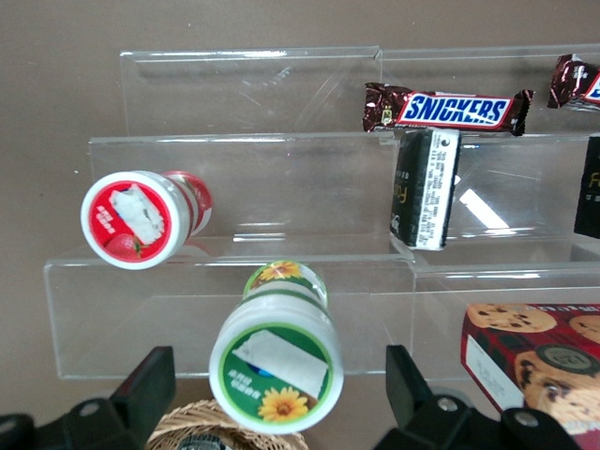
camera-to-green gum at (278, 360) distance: 14.1 cm
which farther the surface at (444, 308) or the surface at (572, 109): The surface at (572, 109)
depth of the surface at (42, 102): 35.0 cm
